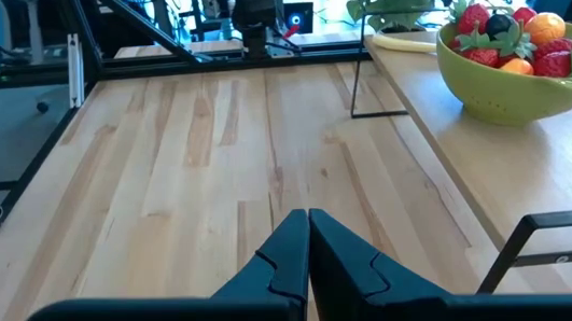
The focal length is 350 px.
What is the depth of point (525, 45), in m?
0.29
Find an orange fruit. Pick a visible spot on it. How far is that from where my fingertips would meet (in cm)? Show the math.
Where the fingertips would meet: pixel (313, 228), depth ≈ 10.9 cm
Orange fruit: pixel (544, 26), depth ≈ 29.0 cm
Forward = object depth - fingertip depth = 29.0 - 10.9 = 18.1 cm
Right of the fingertips ≈ 21.1 cm
Down from the fingertips ≈ -13.8 cm
Distance = sqrt(forward^2 + right^2 + down^2) = sqrt(18.1^2 + 21.1^2 + (-13.8)^2) = 31.0 cm
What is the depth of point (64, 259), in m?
0.42
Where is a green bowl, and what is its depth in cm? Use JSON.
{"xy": [505, 98], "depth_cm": 28.8}
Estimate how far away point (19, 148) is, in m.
0.63
